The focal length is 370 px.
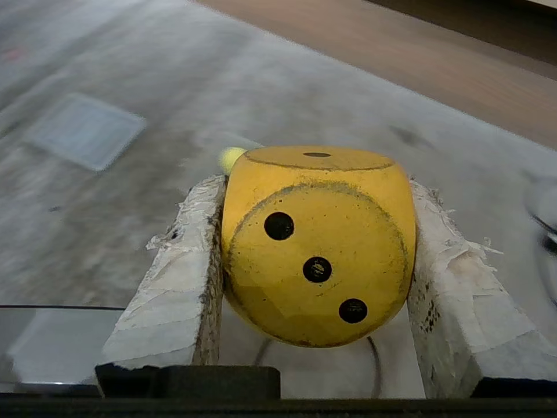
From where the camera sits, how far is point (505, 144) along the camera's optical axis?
86.1 centimetres

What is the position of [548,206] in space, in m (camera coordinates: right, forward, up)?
(0.568, 0.779, 0.004)

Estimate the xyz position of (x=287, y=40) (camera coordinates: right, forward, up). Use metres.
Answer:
(0.025, 1.077, 0.484)

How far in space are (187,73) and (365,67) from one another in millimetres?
489

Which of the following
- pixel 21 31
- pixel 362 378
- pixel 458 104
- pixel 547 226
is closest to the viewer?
pixel 362 378

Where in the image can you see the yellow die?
[318,244]

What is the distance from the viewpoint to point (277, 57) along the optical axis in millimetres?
1045

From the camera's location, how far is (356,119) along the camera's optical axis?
92.0 centimetres

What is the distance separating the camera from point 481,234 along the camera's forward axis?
75.2 centimetres

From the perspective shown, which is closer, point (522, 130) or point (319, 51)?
point (522, 130)

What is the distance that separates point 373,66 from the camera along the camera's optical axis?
1.01m

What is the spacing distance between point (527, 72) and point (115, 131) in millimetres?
1078

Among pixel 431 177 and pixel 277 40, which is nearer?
pixel 431 177

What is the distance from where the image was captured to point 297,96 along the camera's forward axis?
96.7 cm

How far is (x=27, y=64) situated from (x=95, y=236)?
2.160 ft

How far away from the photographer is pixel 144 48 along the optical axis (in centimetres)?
109.6

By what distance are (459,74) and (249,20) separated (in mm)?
626

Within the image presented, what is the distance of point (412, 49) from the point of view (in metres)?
1.04
